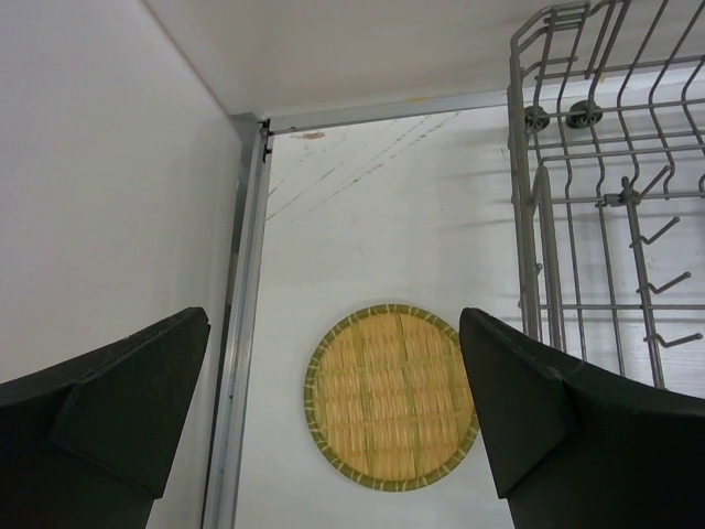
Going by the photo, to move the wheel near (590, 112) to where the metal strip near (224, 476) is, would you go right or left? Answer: left
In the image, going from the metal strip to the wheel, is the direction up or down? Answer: up
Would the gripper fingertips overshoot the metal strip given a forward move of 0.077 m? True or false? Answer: true
